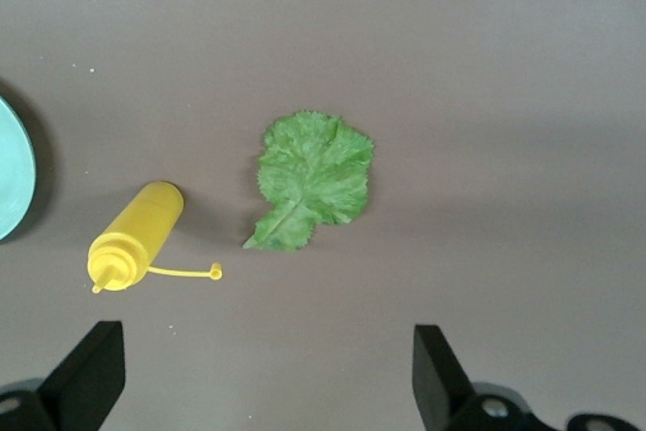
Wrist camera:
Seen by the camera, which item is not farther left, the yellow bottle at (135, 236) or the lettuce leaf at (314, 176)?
the lettuce leaf
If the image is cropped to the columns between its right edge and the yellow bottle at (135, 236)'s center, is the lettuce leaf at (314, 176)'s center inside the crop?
yes
